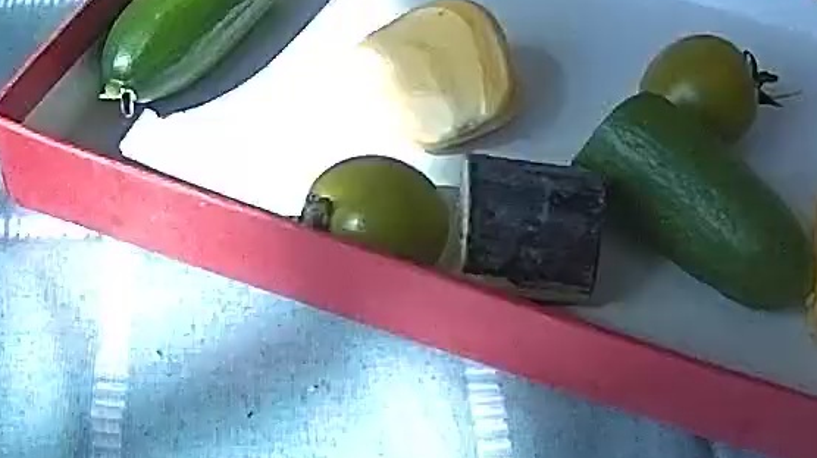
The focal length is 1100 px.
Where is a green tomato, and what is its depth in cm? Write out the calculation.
Position in the image: (381, 210)
Edges: (315, 179), (451, 230)
Size in pixels = sqrt((451 - 315)^2 + (230 - 179)^2) = 145 px
Physical size ≈ 3.5 cm
Distance = focal length * physical size / size in pixels = 1100 * 3.5 / 145 = 26.6 cm
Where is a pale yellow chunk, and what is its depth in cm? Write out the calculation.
Position in the image: (447, 71)
Edges: (388, 102), (508, 43)
Size in pixels = sqrt((508 - 388)^2 + (102 - 43)^2) = 134 px
Physical size ≈ 3.8 cm
Distance = focal length * physical size / size in pixels = 1100 * 3.8 / 134 = 31.2 cm
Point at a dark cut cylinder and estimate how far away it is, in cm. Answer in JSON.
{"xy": [535, 229], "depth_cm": 25.5}
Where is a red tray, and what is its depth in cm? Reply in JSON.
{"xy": [723, 394], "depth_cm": 23.5}
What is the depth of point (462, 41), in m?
0.301
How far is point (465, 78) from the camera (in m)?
0.299
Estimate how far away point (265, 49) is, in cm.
33.9
